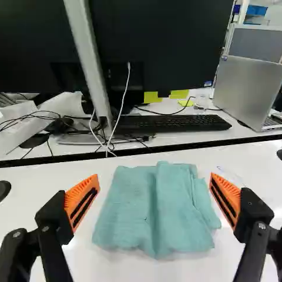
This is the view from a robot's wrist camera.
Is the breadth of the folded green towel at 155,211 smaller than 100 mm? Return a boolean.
false
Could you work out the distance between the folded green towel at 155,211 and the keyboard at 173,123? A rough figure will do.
338 mm
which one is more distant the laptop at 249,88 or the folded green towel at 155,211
the laptop
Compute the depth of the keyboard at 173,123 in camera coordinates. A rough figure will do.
526 mm
